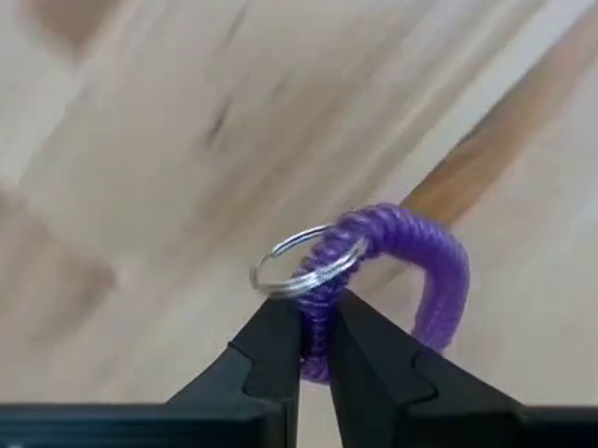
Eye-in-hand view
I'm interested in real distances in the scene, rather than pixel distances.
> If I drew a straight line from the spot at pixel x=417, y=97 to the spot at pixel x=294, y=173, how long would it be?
Estimated: 0.039 m.
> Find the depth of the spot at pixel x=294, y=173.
It's roughly 0.131 m from the lens.
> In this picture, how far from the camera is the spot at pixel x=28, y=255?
The depth is 0.130 m.
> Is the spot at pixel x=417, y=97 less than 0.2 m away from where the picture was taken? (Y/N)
Y.
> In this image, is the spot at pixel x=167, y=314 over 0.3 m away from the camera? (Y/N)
N.
